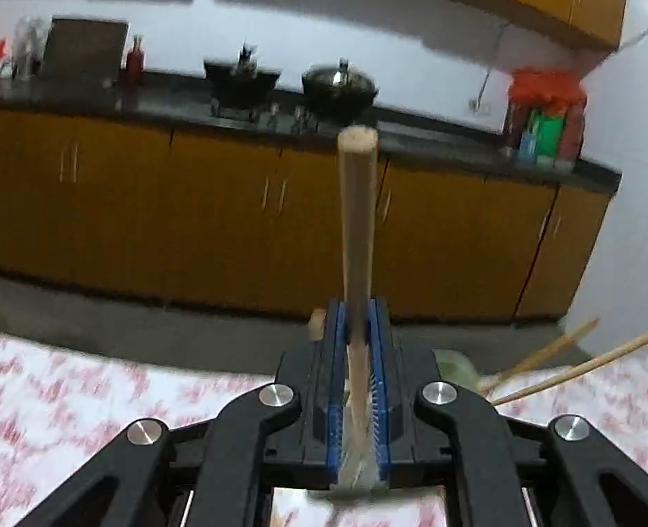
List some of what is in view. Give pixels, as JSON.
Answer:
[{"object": "floral-clothed desk", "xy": [11, 417]}]

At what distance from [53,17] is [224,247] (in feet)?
4.644

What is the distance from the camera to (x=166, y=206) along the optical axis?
1.439 m

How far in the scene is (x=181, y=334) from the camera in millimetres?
1540

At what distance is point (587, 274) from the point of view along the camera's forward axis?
187.8cm

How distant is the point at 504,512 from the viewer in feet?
0.163

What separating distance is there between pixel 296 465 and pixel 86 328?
1621mm

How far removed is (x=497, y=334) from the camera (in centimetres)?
190.4

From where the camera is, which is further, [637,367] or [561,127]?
[561,127]

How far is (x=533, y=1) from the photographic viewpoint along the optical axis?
145.2cm

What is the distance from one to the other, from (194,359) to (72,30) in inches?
61.09

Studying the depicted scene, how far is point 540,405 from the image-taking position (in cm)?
54.6

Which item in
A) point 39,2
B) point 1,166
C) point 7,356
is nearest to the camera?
point 7,356

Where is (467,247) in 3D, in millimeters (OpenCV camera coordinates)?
(590, -59, 1701)

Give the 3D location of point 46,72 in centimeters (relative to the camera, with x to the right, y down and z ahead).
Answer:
(-132.8, -82.5, 154.5)

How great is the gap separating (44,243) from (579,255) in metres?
2.380

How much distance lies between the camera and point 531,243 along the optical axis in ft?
5.737

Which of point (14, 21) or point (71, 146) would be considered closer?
point (71, 146)
